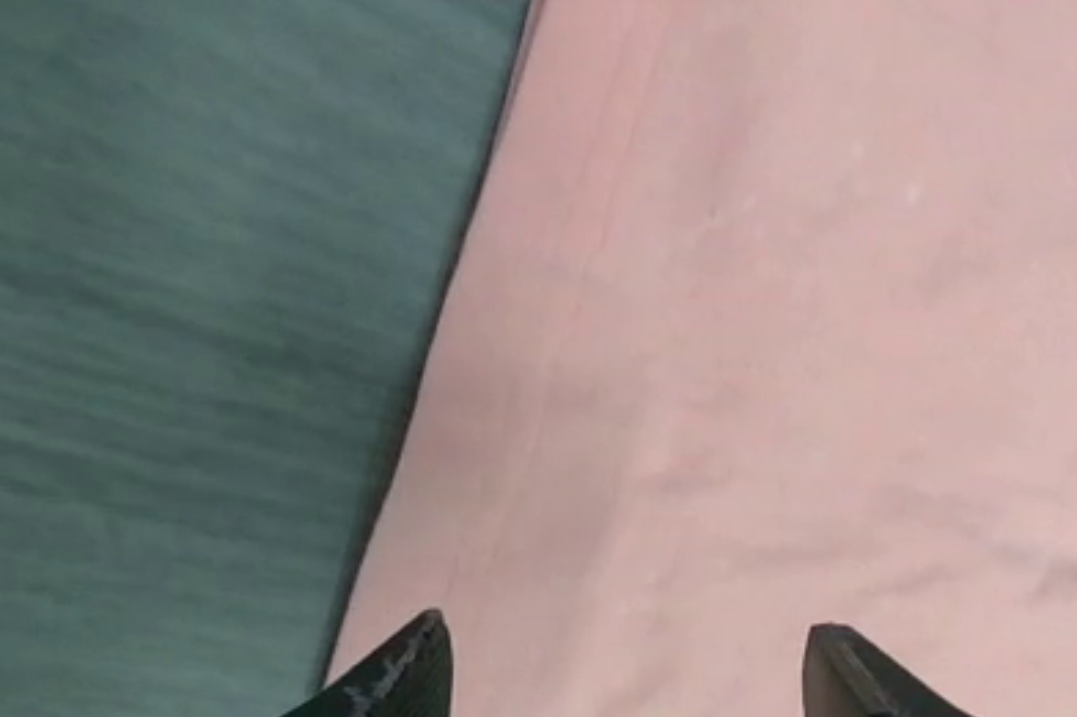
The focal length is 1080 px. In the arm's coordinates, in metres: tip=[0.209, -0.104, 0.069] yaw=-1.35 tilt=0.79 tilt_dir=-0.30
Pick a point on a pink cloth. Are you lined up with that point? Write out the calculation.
Pink cloth: at (1001, 256)
Where the gripper would land if lowered straight down: (493, 555)
Offset right in the picture ≈ 0.117 m
Offset up in the picture ≈ 0.056 m
Picture right, in the arm's axes = (cos(yaw), sin(yaw)) = (cos(-1.35), sin(-1.35)) = (0.219, -0.976)
Picture up, in the arm's axes = (-sin(yaw), cos(yaw)) = (0.976, 0.219)
Move = offset right × picture right + offset up × picture up = 0.117 × (0.219, -0.976) + 0.056 × (0.976, 0.219) = (0.080, -0.102) m
New position = tip + move = (0.209, -0.104) + (0.080, -0.102) = (0.289, -0.206) m
Length of the move = √(0.080² + (-0.102)²) = 0.130 m
Lined up (within 0.02 m)? 0.130 ≥ 0.02, so no
